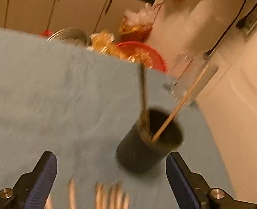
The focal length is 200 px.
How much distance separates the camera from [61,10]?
4.136ft

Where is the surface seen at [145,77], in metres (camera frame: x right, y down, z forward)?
(0.052, -0.080, 0.579)

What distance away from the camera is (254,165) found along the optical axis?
18.80 inches

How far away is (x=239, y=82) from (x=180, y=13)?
595 millimetres

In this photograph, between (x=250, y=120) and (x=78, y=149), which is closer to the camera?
(x=78, y=149)

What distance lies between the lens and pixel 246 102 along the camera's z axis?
1.833 ft

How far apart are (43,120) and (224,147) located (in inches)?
22.51

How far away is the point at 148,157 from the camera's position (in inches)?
11.33

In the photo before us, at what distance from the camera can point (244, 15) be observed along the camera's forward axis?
1.893 feet

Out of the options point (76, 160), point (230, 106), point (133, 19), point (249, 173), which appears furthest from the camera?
point (133, 19)

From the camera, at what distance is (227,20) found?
2.065 ft

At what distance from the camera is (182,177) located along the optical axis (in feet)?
0.296

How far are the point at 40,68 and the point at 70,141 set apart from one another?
19.3cm

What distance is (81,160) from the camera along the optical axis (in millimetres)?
301

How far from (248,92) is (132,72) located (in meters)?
0.389

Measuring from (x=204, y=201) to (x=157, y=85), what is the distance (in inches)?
20.34

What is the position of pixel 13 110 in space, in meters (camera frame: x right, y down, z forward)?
(-0.199, 0.011, 0.299)

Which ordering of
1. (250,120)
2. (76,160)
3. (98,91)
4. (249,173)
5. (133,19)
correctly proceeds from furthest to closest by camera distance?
(133,19) → (250,120) → (249,173) → (98,91) → (76,160)

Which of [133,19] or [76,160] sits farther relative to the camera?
[133,19]

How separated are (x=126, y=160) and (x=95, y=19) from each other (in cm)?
130.6

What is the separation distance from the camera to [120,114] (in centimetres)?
42.0

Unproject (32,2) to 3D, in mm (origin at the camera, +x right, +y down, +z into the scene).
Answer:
(-685, -748, 1157)

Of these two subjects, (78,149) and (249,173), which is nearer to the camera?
(78,149)
